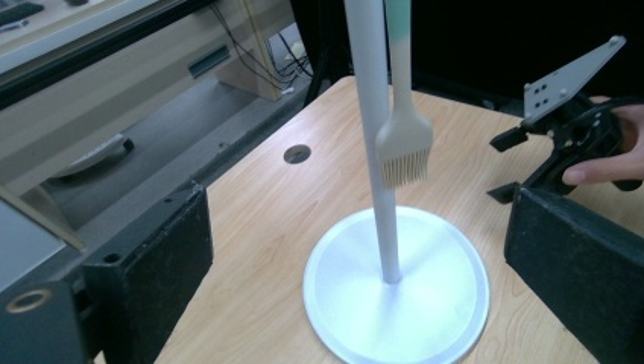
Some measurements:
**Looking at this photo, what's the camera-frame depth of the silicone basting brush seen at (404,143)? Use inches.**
7.9 inches, roughly.

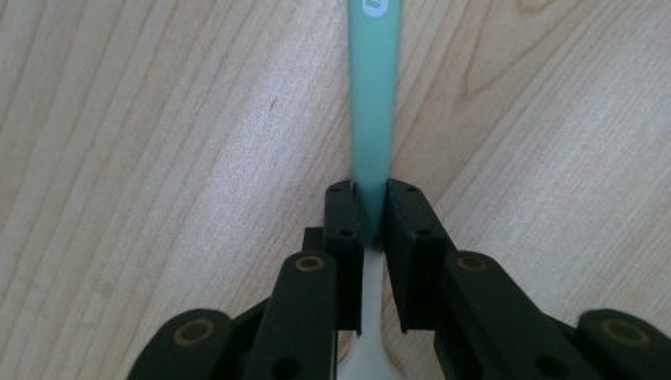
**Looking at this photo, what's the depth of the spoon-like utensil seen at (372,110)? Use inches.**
3.3 inches, roughly.

